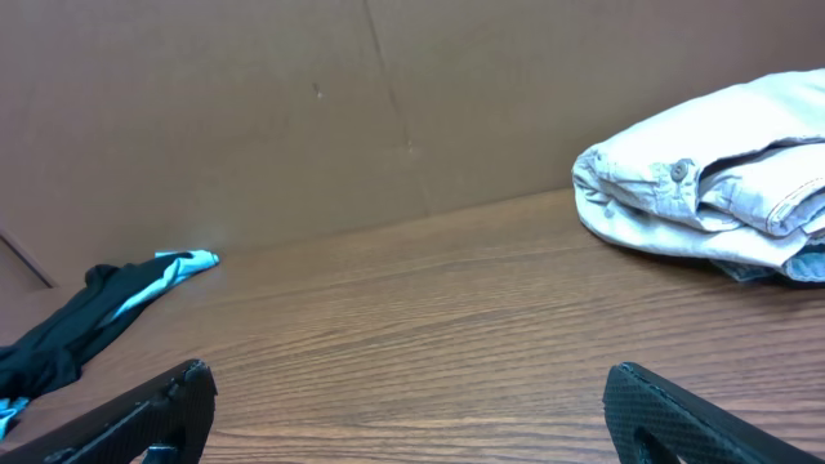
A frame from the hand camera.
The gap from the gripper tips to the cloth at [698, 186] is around 13.9 inches.
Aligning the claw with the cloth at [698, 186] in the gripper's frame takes 9.4 inches right and 1.5 inches down.
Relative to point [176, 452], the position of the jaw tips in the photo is higher.
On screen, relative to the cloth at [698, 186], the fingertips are lower.
